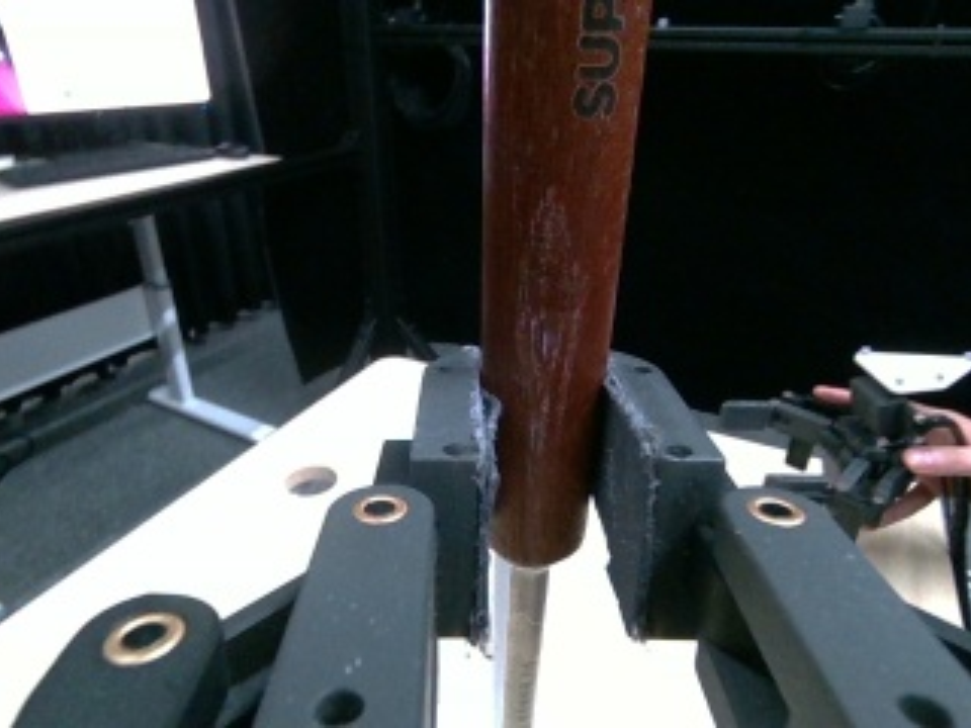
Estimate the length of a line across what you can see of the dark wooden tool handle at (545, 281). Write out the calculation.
Physical span ≈ 1.7 cm
Edge pixels: (485, 280), (615, 284)
Span in the image = √((615 − 485)² + (284 − 280)²) = 130 px
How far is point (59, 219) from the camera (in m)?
1.169
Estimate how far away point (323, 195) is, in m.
1.695
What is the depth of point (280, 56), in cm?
148.7
